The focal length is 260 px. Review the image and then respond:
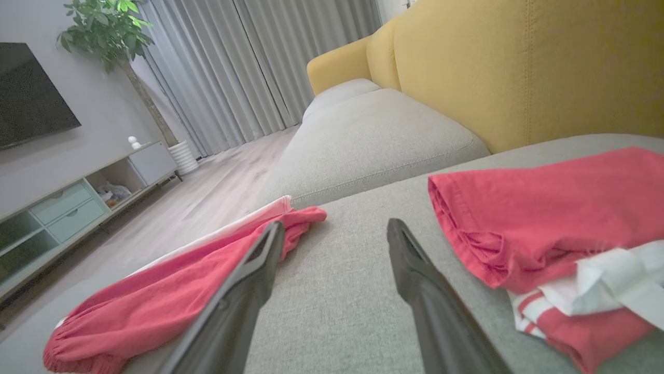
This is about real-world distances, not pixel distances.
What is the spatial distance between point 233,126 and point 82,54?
64.67 inches

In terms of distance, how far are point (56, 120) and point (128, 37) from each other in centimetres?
111.4

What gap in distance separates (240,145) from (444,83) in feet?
10.844

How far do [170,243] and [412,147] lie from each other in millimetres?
1466

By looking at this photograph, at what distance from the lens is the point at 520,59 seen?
420 mm

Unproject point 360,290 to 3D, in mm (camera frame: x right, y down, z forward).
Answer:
(24, 71, 222)

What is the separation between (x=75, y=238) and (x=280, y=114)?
100.40 inches

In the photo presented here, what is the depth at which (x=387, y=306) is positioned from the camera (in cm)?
20.0

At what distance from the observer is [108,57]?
2502mm

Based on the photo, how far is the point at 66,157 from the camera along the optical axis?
6.700 ft

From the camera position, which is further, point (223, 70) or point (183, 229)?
point (223, 70)

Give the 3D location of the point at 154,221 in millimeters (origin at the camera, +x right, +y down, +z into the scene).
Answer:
(-1349, 105, 1924)

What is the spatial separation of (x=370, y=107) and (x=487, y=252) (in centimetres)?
89.6

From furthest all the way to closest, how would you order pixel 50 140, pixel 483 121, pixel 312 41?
pixel 312 41 > pixel 50 140 > pixel 483 121

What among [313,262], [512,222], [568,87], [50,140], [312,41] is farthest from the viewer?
[312,41]

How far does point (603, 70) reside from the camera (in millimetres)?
387

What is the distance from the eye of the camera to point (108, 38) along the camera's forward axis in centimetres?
237.5

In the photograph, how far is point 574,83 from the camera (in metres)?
0.403

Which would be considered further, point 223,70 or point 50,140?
point 223,70

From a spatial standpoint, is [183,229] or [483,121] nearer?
[483,121]

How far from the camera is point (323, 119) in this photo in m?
1.072

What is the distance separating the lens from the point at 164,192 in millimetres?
2641

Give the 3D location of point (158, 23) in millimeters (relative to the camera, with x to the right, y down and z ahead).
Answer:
(-2101, -2227, 2994)
